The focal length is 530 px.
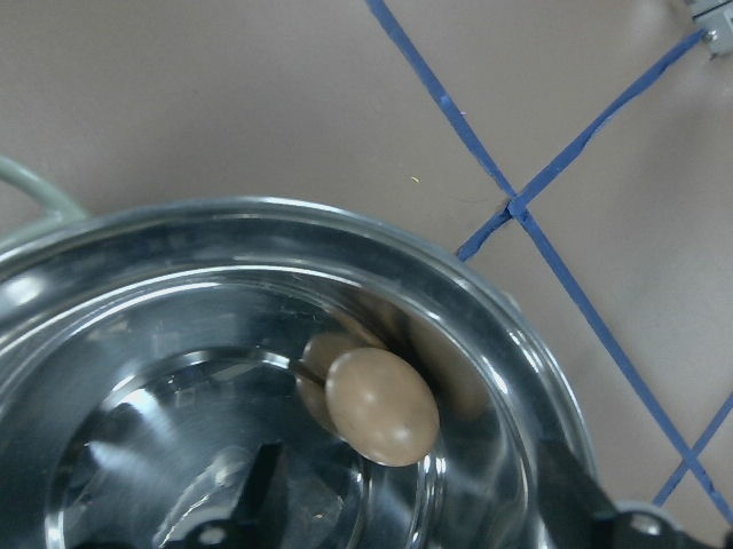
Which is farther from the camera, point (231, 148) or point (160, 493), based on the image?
point (231, 148)

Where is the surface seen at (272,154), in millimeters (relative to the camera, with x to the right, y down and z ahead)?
(-52, -62, 278)

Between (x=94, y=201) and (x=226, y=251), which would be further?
(x=94, y=201)

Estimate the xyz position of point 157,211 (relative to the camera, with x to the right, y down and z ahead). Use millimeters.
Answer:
(-55, -16, 137)

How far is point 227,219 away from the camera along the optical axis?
14.6cm

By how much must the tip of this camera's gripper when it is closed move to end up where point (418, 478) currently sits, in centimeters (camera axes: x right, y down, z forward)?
(1.0, 3.7, 8.7)

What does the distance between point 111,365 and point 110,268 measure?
0.271 ft

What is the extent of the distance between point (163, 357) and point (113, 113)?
0.120m

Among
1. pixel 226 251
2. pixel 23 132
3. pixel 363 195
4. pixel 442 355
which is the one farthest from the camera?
pixel 363 195

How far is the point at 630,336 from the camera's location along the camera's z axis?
368mm

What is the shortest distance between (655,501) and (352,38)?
372mm

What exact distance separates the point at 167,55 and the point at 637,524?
0.268 meters

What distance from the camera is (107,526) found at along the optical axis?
21.4cm

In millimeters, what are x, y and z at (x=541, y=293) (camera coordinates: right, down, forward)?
(109, 13, 340)

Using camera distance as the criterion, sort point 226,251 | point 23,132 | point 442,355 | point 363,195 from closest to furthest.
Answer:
1. point 226,251
2. point 442,355
3. point 23,132
4. point 363,195

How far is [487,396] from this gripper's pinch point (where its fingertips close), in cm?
5.3

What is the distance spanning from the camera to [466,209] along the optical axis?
32.0 cm

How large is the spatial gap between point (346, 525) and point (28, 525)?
0.132m

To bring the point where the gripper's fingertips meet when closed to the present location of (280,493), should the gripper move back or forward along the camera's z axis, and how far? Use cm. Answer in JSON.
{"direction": "back", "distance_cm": 2.0}

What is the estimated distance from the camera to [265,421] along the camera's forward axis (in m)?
0.240

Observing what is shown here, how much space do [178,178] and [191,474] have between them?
138 mm

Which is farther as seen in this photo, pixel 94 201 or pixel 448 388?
pixel 94 201

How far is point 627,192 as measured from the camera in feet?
1.202

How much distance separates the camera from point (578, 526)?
0.399ft

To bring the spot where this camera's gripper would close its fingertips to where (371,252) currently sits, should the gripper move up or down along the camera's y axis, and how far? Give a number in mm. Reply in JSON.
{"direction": "up", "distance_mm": 65}

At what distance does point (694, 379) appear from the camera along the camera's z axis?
390 mm

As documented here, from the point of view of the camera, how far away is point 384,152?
300 millimetres
